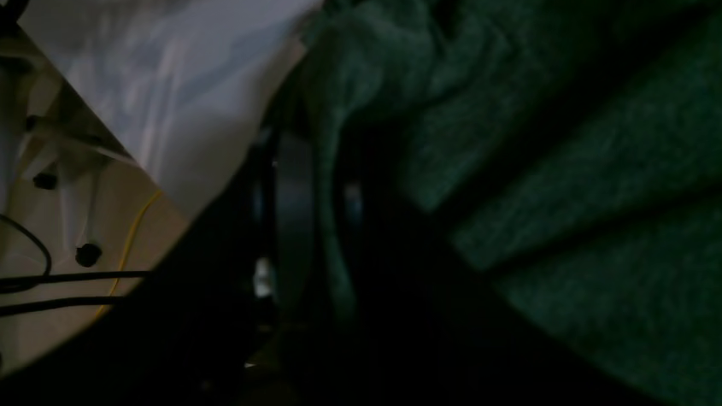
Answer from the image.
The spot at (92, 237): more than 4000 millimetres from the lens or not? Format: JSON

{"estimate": false}

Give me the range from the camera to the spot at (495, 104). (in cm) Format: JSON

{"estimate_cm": 18.3}

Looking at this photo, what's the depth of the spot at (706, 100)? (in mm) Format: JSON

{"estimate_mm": 160}

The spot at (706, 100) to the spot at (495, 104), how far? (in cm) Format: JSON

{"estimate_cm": 6.4}

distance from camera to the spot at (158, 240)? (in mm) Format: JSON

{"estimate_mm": 1516}

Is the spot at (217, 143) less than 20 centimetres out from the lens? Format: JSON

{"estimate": false}

